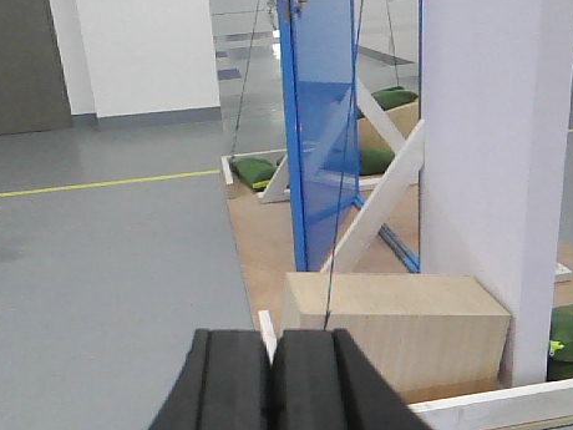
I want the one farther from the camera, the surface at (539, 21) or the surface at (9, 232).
the surface at (9, 232)
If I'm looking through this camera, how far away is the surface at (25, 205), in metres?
approx. 3.29 m
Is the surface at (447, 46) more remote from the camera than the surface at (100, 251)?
no
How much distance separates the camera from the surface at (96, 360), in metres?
approx. 1.84 m
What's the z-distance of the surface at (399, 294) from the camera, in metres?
approx. 1.48 m
